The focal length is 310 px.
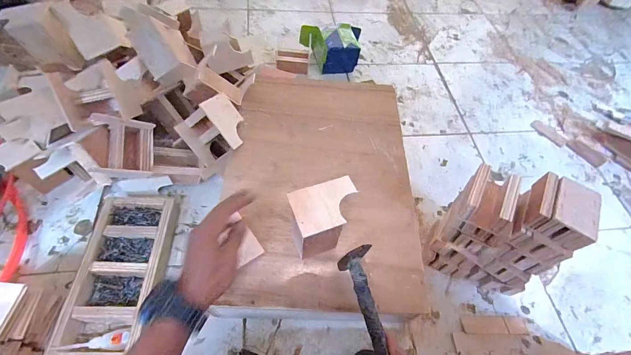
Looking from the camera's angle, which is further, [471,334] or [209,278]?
[471,334]

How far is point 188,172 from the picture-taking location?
0.644 metres

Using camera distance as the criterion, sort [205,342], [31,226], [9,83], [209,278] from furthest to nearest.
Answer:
[9,83] > [31,226] > [205,342] > [209,278]

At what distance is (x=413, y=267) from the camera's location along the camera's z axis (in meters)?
0.509

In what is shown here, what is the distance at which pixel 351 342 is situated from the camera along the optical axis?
558 mm

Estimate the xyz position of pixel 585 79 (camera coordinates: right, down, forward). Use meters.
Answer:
(0.875, -0.317, 1.013)

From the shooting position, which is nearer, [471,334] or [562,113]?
[471,334]

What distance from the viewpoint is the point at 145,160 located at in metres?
0.607

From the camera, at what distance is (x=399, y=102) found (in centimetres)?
89.8

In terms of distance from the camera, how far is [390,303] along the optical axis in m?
0.483

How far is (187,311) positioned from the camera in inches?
12.93

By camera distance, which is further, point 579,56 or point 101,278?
point 579,56

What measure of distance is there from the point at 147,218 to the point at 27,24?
39.3 cm

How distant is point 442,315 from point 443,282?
6.4 centimetres

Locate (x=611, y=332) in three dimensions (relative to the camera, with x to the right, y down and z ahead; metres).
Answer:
(0.563, 0.296, 0.595)

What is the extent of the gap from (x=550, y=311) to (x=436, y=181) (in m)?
0.339

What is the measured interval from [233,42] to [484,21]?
95.4 centimetres

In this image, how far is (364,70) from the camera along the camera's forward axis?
0.964 m

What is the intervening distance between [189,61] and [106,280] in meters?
0.458

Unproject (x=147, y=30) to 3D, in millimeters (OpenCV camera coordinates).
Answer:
(-307, -268, 572)

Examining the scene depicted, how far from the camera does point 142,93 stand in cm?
60.7

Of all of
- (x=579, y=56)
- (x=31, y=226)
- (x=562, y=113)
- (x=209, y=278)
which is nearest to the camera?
(x=209, y=278)

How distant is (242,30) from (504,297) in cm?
100.5
